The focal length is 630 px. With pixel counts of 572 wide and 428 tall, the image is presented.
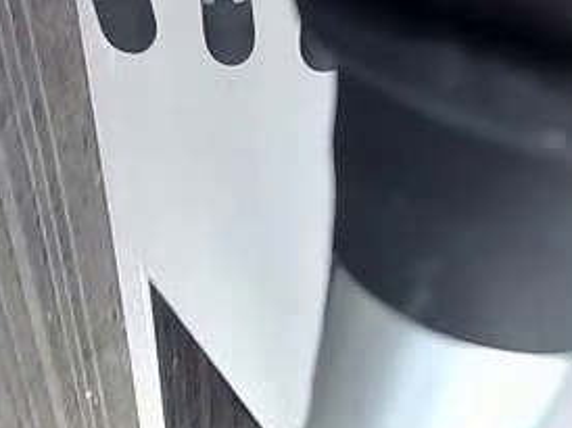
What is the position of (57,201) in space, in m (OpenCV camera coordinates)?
(-0.256, -0.017, 0.726)

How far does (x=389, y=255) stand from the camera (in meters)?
0.067

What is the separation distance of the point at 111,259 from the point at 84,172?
0.128m

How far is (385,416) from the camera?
69 mm

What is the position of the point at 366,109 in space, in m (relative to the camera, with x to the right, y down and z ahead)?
(0.009, -0.011, 0.065)

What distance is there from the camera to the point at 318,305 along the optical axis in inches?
13.81

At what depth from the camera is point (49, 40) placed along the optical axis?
63.3 centimetres

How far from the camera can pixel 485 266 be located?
62mm

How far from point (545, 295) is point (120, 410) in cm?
92.6

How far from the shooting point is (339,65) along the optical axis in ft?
0.220

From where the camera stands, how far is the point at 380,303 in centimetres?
6.8

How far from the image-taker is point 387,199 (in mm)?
66

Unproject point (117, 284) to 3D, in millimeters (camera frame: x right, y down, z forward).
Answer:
(-210, 85, 821)

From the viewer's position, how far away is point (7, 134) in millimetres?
659

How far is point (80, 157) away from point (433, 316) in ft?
2.290

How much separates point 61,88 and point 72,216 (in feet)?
0.511

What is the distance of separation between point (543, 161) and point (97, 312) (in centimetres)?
81.9

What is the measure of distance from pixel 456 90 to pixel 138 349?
829 millimetres
